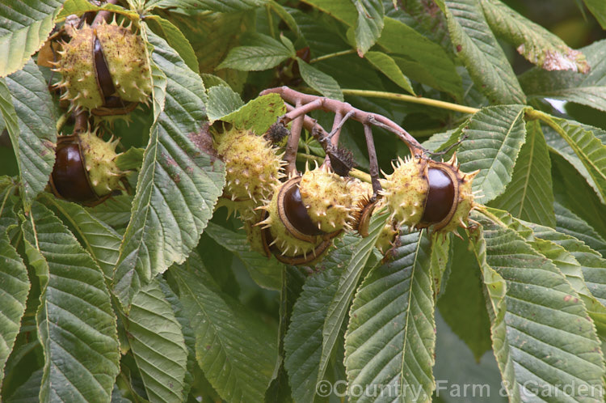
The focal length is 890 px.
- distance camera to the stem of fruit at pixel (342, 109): 0.590m
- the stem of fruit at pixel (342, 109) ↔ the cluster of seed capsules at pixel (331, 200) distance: 0.074m
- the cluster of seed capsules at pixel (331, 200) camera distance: 0.547m
